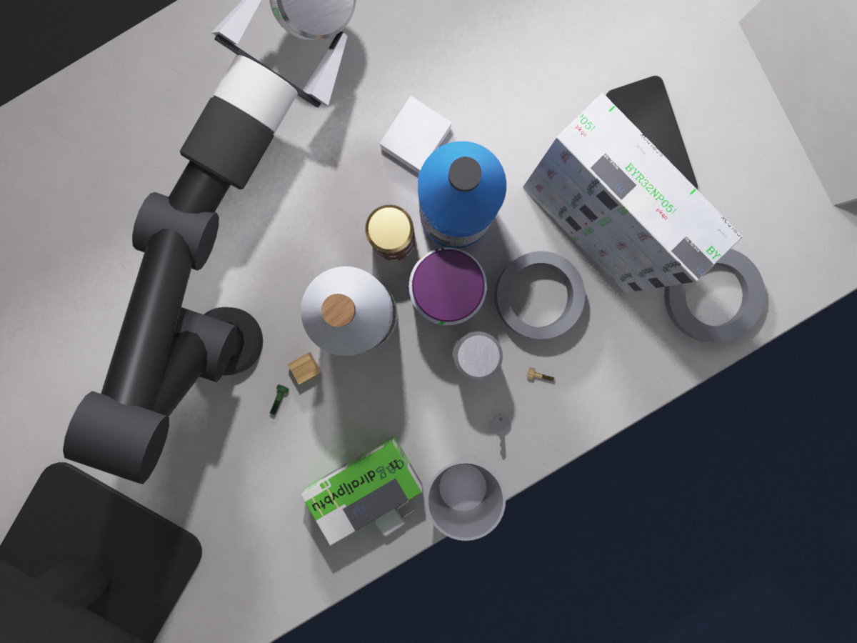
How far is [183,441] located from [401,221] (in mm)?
396

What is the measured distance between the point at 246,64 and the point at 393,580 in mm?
1382

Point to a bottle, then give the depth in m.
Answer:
(348, 311), 0.871 m

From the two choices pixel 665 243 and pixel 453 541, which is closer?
pixel 665 243

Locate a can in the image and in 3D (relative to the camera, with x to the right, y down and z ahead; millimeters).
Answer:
[477, 355], at (53, 37, 1048)

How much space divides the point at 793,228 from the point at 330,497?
2.122 ft

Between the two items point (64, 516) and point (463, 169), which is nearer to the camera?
point (463, 169)

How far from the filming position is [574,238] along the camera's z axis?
1.170 meters

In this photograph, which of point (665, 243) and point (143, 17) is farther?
point (143, 17)

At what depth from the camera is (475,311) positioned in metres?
1.046

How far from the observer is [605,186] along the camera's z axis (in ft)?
2.844

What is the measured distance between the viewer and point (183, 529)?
1.176 m

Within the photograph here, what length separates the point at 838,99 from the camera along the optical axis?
41.20 inches

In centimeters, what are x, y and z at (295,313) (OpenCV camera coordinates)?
(-16.3, -1.0, 118.2)

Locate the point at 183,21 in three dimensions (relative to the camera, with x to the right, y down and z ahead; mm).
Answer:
(-301, -368, 1183)

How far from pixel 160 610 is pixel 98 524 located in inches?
5.06

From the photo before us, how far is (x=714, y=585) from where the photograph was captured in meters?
2.073

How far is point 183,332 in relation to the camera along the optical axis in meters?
0.974

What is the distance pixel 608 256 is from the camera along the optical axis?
1093 millimetres
